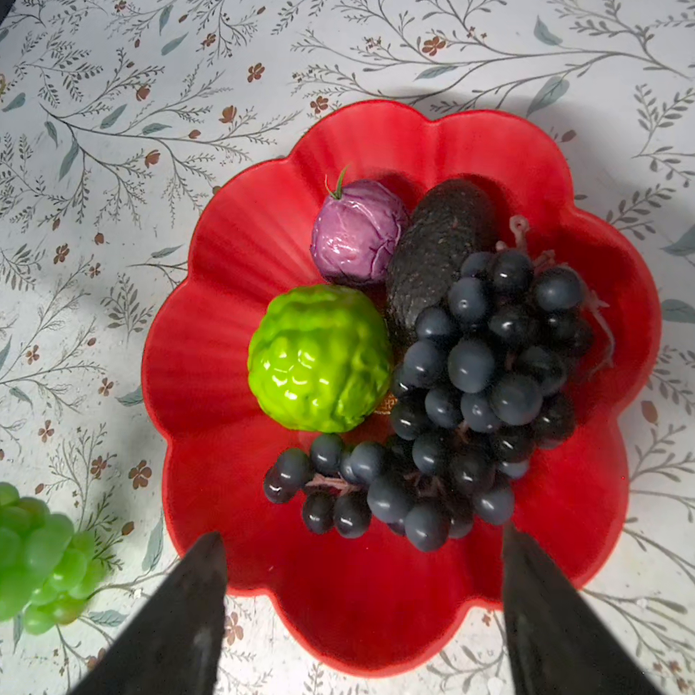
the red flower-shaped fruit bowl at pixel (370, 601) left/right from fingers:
0.3 cm right.
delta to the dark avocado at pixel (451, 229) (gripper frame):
4.2 cm right, 0.6 cm up and 15.5 cm forward.
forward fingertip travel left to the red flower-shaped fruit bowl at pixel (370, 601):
6.8 cm.
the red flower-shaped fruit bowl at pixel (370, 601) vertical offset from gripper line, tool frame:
12.3 cm down.
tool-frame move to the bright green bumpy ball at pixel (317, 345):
2.0 cm left, 3.2 cm down and 12.0 cm forward.
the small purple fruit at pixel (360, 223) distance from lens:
24.8 cm.
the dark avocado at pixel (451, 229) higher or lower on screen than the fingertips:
Higher.
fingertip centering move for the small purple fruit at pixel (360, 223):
0.1 cm left and 0.3 cm up.
